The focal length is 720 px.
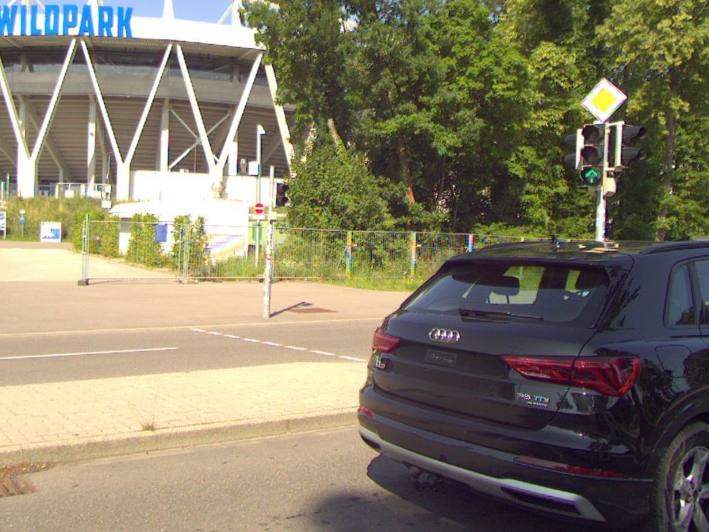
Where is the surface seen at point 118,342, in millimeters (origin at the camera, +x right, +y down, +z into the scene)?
(-3751, 1186, 11126)

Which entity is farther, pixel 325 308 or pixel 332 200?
pixel 332 200

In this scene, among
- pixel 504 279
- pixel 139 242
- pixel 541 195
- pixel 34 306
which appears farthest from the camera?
pixel 541 195

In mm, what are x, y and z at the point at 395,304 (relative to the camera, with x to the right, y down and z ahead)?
(213, 205, 4117)

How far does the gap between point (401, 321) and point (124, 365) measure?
5.68 meters

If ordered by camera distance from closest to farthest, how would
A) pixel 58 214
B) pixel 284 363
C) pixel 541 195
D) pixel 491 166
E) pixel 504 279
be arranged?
pixel 504 279
pixel 284 363
pixel 541 195
pixel 491 166
pixel 58 214

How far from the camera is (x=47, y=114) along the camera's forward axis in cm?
7143

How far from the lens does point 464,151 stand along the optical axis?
3716 centimetres

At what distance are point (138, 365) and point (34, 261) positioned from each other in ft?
74.2

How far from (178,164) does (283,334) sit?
222 feet

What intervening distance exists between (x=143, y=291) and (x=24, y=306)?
4.45 meters

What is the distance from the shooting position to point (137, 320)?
47.2 ft

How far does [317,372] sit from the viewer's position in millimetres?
7926

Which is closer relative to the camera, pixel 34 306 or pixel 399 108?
pixel 34 306

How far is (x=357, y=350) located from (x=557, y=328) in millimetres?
1087

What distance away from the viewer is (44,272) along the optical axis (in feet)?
78.0

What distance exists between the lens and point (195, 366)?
797 centimetres

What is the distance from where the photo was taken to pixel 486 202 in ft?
137

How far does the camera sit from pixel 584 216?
41.1 meters

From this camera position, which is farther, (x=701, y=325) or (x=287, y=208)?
(x=287, y=208)

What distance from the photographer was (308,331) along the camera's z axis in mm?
13382

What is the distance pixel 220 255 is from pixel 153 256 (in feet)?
12.6

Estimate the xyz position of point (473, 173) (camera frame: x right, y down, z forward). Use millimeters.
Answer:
(6181, -4800, 40263)
